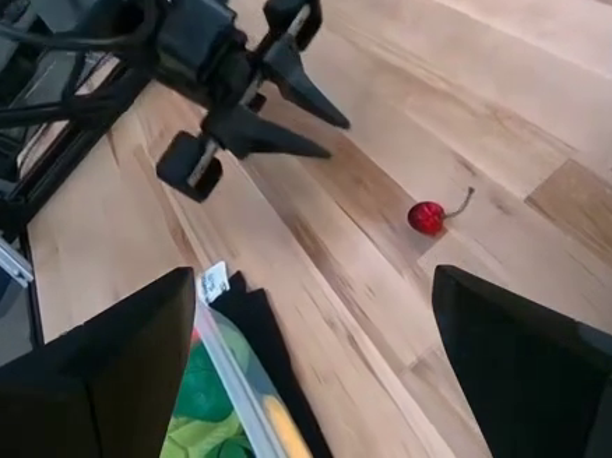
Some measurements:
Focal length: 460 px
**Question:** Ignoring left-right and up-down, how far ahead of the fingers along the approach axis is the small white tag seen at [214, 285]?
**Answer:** Around 24.6cm forward.

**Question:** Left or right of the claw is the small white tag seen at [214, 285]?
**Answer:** left

